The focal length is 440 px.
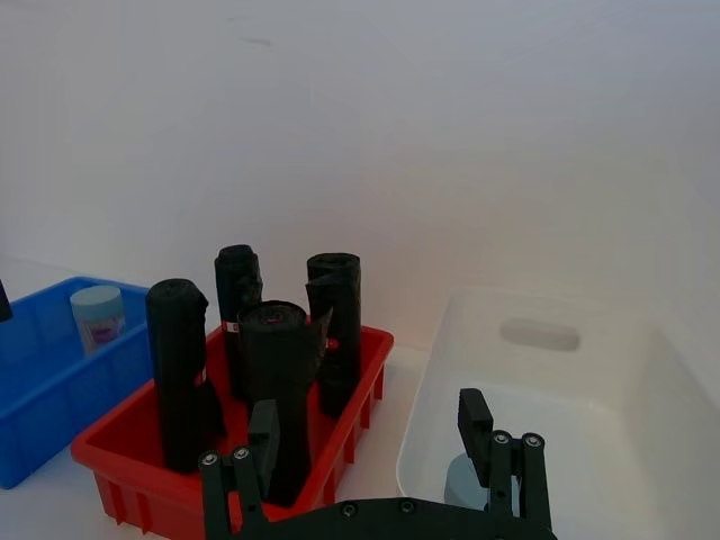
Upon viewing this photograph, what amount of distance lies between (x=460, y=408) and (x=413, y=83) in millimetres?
380

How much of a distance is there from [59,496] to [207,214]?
36.0cm

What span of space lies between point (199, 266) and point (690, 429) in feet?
1.91

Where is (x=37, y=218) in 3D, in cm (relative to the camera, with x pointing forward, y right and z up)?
(71.8, -52.5, 8.5)

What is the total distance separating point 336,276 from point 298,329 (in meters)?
0.10

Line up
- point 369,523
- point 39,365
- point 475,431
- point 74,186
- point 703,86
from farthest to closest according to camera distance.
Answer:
point 74,186 → point 39,365 → point 703,86 → point 475,431 → point 369,523

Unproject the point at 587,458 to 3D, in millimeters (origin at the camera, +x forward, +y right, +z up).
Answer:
(389, 203, -166)

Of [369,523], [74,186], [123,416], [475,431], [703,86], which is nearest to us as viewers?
[369,523]

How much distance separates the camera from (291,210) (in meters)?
0.56

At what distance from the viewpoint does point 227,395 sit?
1.483 feet

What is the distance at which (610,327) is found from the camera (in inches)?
16.84

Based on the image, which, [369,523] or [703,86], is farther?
[703,86]

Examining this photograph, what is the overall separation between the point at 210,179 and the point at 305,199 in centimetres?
13.7

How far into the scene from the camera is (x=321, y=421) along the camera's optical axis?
1.399ft

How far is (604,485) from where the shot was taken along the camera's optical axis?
0.36m

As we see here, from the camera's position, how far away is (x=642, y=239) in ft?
1.42

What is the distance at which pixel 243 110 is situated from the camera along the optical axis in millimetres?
528

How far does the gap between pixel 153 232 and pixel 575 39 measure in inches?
22.60

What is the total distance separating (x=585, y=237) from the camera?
450mm

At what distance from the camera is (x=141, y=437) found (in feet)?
1.16

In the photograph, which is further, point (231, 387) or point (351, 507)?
point (231, 387)

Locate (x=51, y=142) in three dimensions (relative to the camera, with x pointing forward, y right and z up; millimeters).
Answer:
(646, -453, 189)

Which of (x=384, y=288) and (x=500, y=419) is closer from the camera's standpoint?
(x=500, y=419)
